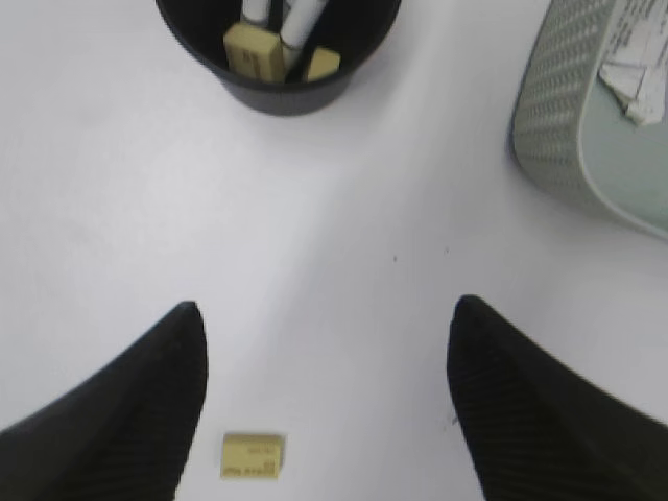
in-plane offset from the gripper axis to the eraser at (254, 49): 2.8 centimeters left and 5.5 centimeters up.
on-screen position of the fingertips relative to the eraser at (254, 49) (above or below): Below.
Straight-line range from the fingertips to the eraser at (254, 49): 13.0 centimeters.
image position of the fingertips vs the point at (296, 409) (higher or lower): Higher.
